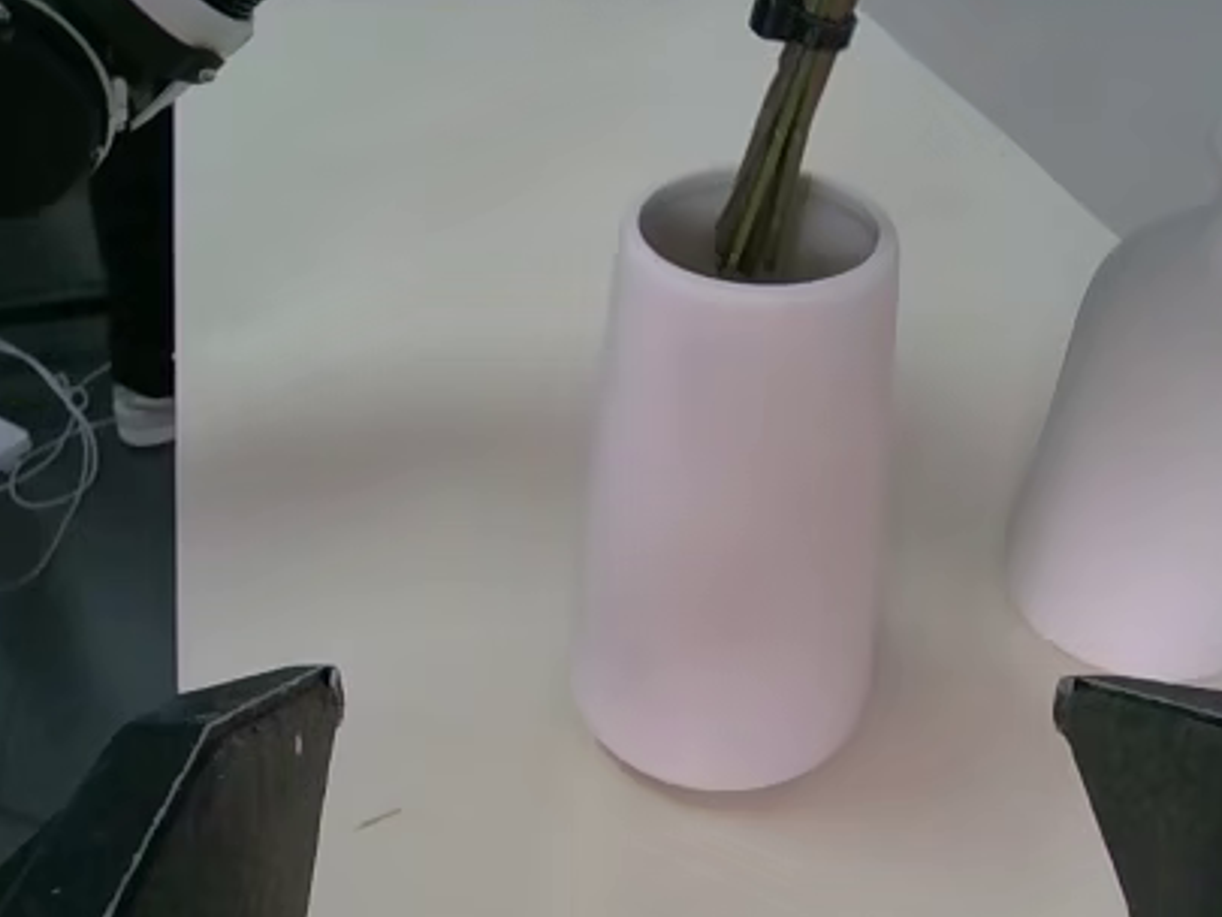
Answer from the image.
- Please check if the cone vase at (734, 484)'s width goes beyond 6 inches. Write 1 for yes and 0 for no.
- 0
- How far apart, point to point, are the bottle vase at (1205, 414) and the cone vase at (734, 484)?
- 4.7 inches
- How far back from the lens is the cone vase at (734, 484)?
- 9.6 inches
